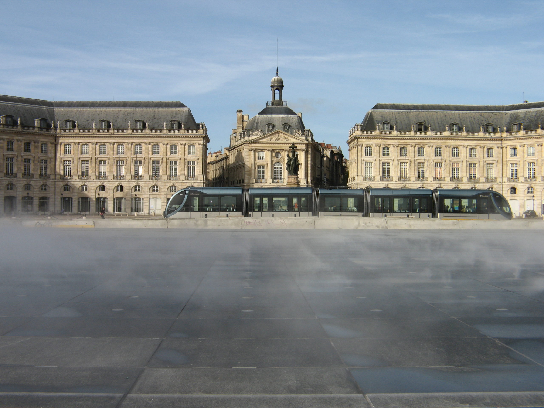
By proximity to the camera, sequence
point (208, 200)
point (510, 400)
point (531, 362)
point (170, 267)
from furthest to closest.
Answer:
1. point (208, 200)
2. point (170, 267)
3. point (531, 362)
4. point (510, 400)

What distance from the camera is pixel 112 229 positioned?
3388cm

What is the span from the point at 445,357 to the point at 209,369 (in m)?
3.08

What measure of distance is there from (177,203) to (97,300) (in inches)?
1392

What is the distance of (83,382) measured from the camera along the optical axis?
516 centimetres

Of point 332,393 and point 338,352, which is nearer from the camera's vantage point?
point 332,393

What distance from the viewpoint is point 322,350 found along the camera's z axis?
618 cm

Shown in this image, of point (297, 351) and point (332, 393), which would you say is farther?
point (297, 351)

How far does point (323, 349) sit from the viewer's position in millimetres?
6223

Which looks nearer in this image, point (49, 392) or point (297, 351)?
point (49, 392)

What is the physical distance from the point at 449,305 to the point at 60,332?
6.97 meters

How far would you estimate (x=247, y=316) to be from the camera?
7906mm

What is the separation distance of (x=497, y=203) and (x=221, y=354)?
4447 cm

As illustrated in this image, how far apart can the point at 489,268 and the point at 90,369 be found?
11950 millimetres

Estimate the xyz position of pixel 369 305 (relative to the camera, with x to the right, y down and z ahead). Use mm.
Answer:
(1892, 1958, 8758)

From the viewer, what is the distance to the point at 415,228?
111ft

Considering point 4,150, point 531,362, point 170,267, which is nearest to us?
point 531,362

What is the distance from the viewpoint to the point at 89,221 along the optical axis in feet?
120

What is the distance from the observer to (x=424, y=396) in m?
4.88

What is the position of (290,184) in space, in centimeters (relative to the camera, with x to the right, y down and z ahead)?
(210, -215, 5056)

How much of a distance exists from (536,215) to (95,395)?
8599cm

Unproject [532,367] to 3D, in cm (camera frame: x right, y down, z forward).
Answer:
(324, 204, 562)

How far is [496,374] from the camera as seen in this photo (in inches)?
213
